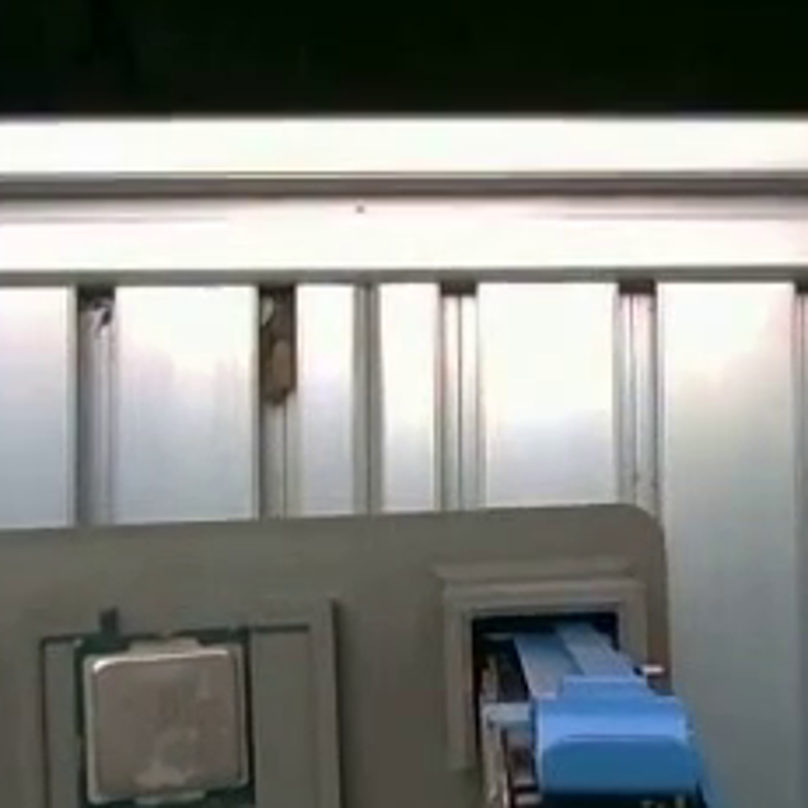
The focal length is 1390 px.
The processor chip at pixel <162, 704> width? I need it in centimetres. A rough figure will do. About 3 centimetres across.
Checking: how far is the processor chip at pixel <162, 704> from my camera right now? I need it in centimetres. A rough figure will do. 28 centimetres from the camera.
